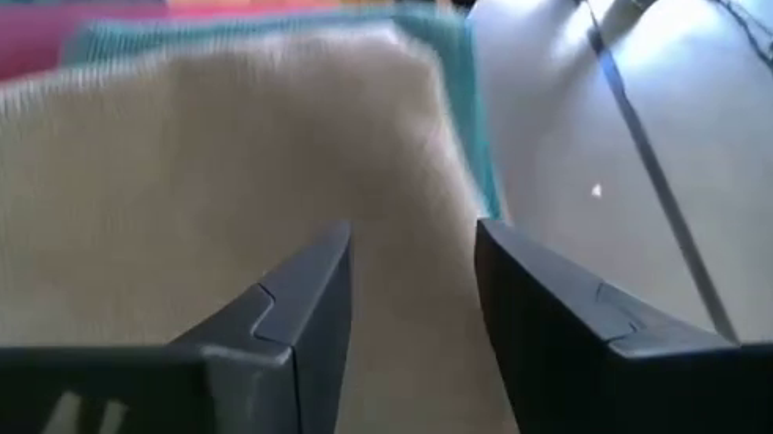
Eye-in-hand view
Scanning this image left to right, as in English, would you reach the teal towel at pixel (109, 40) after or before the centre? Answer: before
Is the part of the grey cloth at pixel (123, 181) lost if only the right half of the frame is kept? Answer: yes
